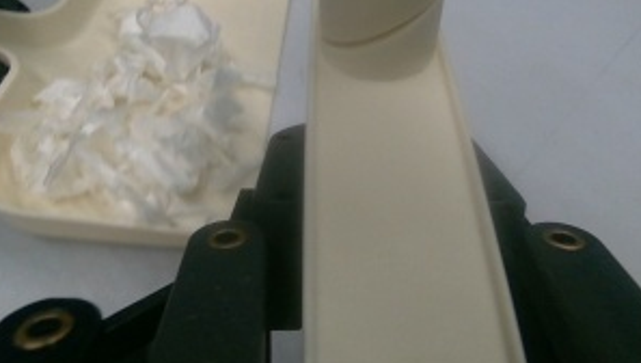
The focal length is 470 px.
<question>Where along the depth axis is point x=458, y=128, counting from the camera? Roughly is fine.</question>
<answer>approximately 90 millimeters</answer>
<question>is point x=290, y=273 closer than 100 millimeters to the camera
(yes/no)</question>
<answer>yes</answer>
<question>What's the difference between how far point x=203, y=20 is and how far point x=605, y=292 is from the camera? Roughly is fine.</question>
<answer>approximately 169 millimeters</answer>
<question>Tell me which of point x=357, y=281 and point x=44, y=243 sits nearer to the lens.</question>
<answer>point x=357, y=281</answer>
<question>At what distance from the camera does point x=443, y=202 appear? Roughly is fine.</question>
<answer>approximately 79 millimeters</answer>
